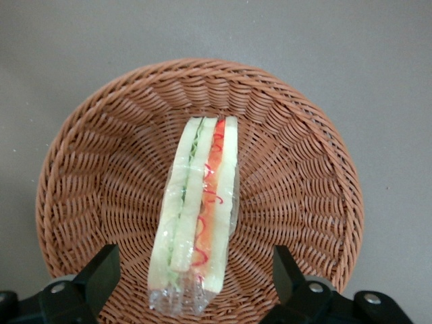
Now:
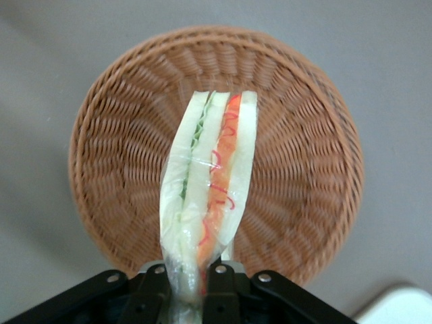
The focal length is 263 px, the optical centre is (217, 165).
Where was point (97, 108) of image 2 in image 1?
[73, 142]
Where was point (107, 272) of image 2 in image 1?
on the gripper
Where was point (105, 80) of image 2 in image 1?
[84, 112]
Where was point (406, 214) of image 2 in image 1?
[401, 252]
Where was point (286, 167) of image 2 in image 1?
[280, 205]
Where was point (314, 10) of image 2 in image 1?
[306, 46]
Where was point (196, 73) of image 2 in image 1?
[185, 105]
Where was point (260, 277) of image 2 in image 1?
on the gripper
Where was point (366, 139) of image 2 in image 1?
[359, 175]
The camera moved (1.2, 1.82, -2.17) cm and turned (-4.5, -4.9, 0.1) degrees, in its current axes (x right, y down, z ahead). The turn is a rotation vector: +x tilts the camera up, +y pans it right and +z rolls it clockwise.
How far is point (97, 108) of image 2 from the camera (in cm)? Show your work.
Same point in image 1: (73, 142)
Lens distortion: small
With the camera's turn undone = (73, 142) rotated by (4.5, 4.9, -0.1) degrees = (100, 123)
Disparity in y = 123 - 108 = 15 px
Pixels from centre = 123 - 165 = -42 px
Depth = (focal length * move down - pixels from centre * move ahead) / disparity = (263 * 1.82 - (-42) * (-2.17)) / 15 = (478.66 - 91.14) / 15 = 387.52 / 15 = 25.8 cm
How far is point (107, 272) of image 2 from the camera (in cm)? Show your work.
Same point in image 1: it moves with the camera, so can't triangulate
Depth ≈ 11.2 cm
